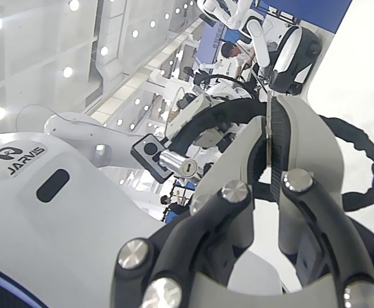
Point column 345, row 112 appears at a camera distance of 0.55 metres.
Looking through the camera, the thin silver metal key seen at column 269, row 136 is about 0.12 metres away.
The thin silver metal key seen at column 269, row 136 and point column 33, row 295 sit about 0.45 metres from each other.
